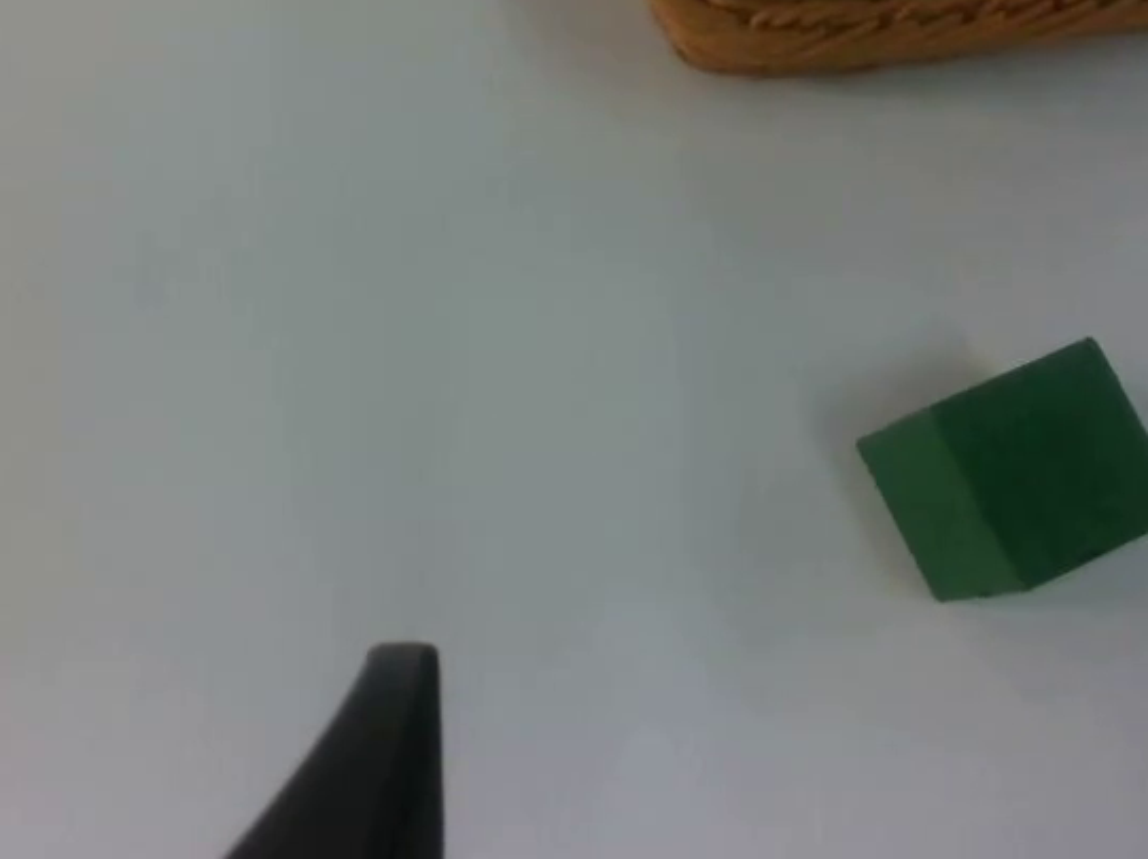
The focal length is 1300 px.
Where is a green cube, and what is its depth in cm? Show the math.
Position in the image: (1011, 474)
Opposite edges: (976, 387), (1065, 573)
Apparent size = √((1065 - 976)² + (573 - 387)²) = 206 px
Actual size ≈ 4.8 cm
Distance = focal length × actual size / apparent size = 1300 × 4.8 / 206 = 30.3 cm
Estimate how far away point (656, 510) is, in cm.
35.3
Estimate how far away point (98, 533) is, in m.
0.336
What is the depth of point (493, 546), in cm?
34.6
